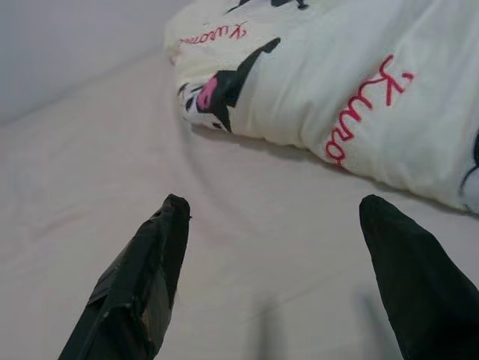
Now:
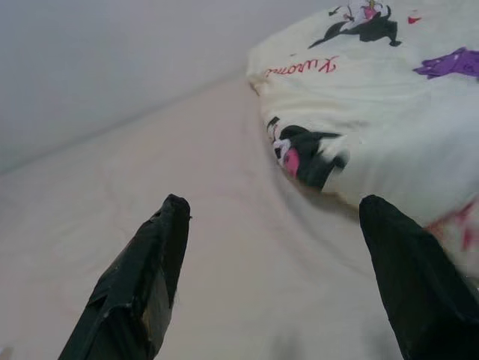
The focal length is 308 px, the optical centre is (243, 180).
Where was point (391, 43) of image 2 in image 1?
[299, 7]
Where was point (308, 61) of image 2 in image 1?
[219, 28]
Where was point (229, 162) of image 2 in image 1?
[141, 138]
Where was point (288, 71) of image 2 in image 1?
[200, 40]
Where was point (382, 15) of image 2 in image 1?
out of view
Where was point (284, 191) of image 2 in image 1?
[193, 161]
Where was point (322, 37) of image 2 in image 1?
[237, 4]
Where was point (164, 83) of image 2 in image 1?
[75, 62]
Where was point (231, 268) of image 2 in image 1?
hidden
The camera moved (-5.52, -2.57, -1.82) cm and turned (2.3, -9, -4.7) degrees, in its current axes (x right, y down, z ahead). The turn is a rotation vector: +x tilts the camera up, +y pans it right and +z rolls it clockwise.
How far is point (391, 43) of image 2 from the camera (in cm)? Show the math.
Match in image 1: (299, 7)
Lens distortion: small
Without the rotation = (299, 7) rotated by (-2.3, 9, 4.7) degrees = (363, 23)
Disparity in x = 363 - 391 = -28 px
Pixels from centre = 363 - 243 = 120 px
Depth = (focal length * move right - pixels from centre * move ahead) / disparity = (308 * (-5.52) - 120 * (-1.82)) / (-28) = (-1700.16 - (-218.4)) / (-28) = -1481.76 / (-28) = 52.9 cm
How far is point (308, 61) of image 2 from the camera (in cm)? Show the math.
Match in image 1: (219, 28)
Lens distortion: small
Without the rotation = (219, 28) rotated by (-2.3, 9, 4.7) degrees = (279, 43)
Disparity in x = 279 - 308 = -29 px
Pixels from centre = 279 - 243 = 36 px
Depth = (focal length * move right - pixels from centre * move ahead) / disparity = (308 * (-5.52) - 36 * (-1.82)) / (-29) = (-1700.16 - (-65.52)) / (-29) = -1634.64 / (-29) = 56.4 cm
